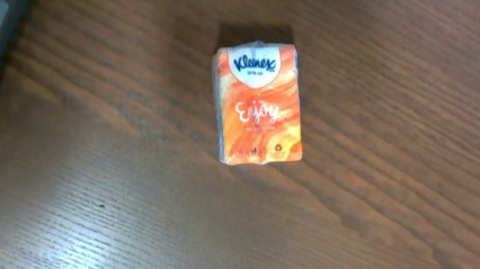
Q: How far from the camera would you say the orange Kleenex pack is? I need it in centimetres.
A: The orange Kleenex pack lies at roughly 22.9 cm from the camera.
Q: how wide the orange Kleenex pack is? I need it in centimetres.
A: Edge to edge, the orange Kleenex pack spans 5.3 cm.
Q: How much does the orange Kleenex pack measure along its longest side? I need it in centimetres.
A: Tip to tip, the orange Kleenex pack measures about 7.6 cm.
